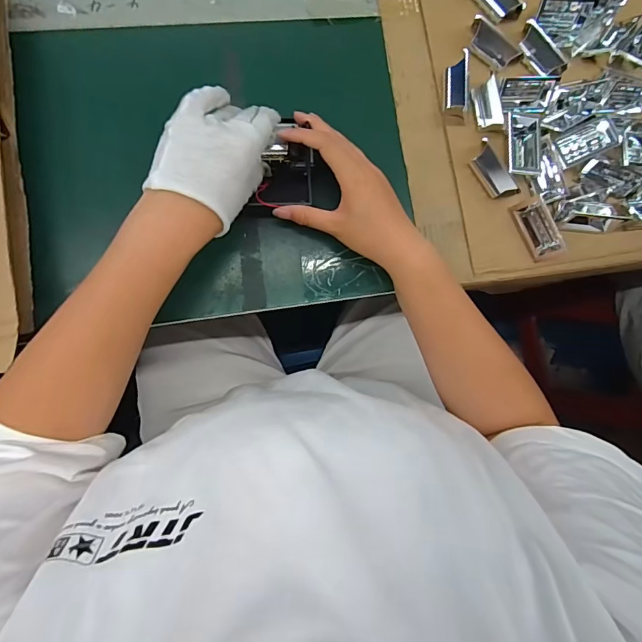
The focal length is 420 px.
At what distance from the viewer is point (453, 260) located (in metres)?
0.420

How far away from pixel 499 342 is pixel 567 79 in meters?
0.322

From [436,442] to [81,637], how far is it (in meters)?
0.214

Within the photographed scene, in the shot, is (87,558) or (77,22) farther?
(77,22)

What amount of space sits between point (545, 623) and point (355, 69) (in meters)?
0.461

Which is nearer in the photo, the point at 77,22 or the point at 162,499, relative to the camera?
the point at 162,499

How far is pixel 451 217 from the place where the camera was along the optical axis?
41.4 centimetres

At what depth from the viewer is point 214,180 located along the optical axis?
1.007 feet

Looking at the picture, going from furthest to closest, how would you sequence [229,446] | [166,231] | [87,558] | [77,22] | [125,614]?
[77,22] → [166,231] → [229,446] → [87,558] → [125,614]

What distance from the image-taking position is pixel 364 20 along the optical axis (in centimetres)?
41.2

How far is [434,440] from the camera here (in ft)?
0.995

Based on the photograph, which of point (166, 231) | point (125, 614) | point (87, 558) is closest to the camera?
point (125, 614)

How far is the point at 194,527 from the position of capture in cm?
24.2

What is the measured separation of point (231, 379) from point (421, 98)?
425 millimetres

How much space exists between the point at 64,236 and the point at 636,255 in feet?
1.958

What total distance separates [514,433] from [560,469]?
0.045 m

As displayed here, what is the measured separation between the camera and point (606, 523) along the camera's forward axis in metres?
0.272

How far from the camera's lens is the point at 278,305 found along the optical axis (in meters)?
0.413

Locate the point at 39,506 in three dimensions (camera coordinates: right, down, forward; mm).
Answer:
(-174, 112, 287)

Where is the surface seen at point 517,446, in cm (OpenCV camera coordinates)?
(16.3, 10.0, 35.4)

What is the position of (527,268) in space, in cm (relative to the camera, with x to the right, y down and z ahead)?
(21.9, -5.8, 42.9)

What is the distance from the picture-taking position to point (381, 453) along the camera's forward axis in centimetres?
28.3

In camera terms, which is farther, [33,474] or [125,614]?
[33,474]
